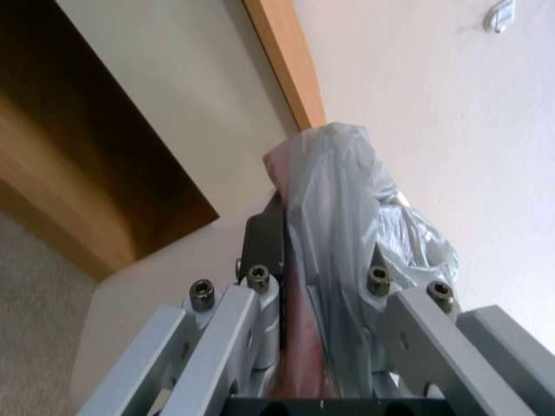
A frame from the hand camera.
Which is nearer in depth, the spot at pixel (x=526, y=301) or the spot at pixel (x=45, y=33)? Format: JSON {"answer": "spot at pixel (x=45, y=33)"}
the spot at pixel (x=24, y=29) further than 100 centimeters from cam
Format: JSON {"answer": false}
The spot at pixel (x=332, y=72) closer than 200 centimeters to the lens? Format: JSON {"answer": true}
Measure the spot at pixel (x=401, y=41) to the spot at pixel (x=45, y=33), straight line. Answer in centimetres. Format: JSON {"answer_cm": 68.4}
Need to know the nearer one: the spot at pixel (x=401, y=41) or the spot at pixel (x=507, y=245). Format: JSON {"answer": "spot at pixel (x=401, y=41)"}
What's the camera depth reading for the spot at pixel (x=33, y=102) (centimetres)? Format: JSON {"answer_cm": 41.3}
